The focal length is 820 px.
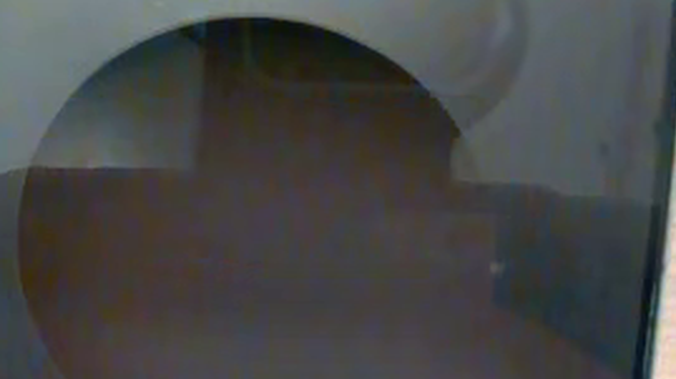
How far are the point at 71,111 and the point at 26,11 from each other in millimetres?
10

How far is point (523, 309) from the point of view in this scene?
8.8cm

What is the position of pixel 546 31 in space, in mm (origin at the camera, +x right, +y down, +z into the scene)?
(20, -15, 83)

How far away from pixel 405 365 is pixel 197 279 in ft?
0.080

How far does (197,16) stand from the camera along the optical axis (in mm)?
79

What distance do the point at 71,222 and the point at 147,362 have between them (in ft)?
0.057

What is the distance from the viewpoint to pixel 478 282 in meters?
0.087

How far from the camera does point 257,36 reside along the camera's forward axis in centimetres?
8.0

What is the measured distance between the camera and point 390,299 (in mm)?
87

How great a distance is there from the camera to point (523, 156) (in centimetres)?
8.5

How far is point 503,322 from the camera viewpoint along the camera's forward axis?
88 mm

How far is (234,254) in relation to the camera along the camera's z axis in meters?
0.085

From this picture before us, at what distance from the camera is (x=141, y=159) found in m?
0.082

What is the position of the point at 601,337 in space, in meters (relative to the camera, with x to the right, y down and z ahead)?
(0.028, 0.016, 0.090)

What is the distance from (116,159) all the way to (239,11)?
0.76 inches

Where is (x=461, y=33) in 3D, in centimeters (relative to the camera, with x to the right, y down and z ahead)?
(1.2, -1.5, 8.2)

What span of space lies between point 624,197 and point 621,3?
0.020 m

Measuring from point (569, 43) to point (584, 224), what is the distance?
1.9cm
